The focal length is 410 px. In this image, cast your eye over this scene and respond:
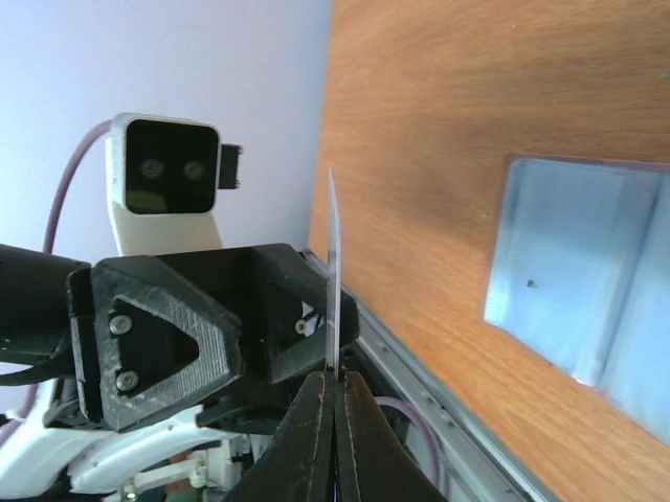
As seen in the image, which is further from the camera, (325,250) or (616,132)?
(325,250)

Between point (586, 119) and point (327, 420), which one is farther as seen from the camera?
point (586, 119)

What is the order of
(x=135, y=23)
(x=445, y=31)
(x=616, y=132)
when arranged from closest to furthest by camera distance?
(x=616, y=132) → (x=445, y=31) → (x=135, y=23)

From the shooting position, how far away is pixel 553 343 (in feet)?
0.645

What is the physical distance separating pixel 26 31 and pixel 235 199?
0.326 metres

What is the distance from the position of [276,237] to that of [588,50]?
21.15 inches

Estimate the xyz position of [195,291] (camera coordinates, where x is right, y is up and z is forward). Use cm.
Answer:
(-4.4, -1.4, 13.2)

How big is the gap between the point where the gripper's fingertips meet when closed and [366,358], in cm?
31.9

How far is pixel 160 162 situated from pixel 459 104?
202mm

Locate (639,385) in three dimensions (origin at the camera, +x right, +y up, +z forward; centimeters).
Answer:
(11.8, -5.3, 15.6)

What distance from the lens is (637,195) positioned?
0.161m

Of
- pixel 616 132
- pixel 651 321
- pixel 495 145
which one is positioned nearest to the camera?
pixel 651 321

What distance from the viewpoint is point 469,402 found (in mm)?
267

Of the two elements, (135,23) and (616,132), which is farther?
(135,23)

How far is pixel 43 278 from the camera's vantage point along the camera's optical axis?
0.215 meters

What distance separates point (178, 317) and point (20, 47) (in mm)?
572

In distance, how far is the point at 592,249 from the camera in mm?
178

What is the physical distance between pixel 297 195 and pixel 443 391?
42.2 centimetres

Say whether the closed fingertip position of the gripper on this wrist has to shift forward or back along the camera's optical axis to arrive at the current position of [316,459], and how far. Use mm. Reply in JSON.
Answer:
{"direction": "back", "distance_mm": 36}

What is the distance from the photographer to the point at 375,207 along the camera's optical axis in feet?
1.328

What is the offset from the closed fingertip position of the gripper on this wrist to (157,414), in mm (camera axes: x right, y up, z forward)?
(-60, -23, 44)

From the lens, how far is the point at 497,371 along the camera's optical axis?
24.5 cm

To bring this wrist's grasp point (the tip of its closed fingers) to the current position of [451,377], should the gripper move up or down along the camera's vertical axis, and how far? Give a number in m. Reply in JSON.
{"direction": "down", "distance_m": 0.056}

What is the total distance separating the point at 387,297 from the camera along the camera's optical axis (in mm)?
378

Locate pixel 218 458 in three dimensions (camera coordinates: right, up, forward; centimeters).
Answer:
(-34.9, -64.7, 125.3)

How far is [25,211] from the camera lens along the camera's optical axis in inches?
21.75

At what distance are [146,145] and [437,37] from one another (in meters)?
0.237
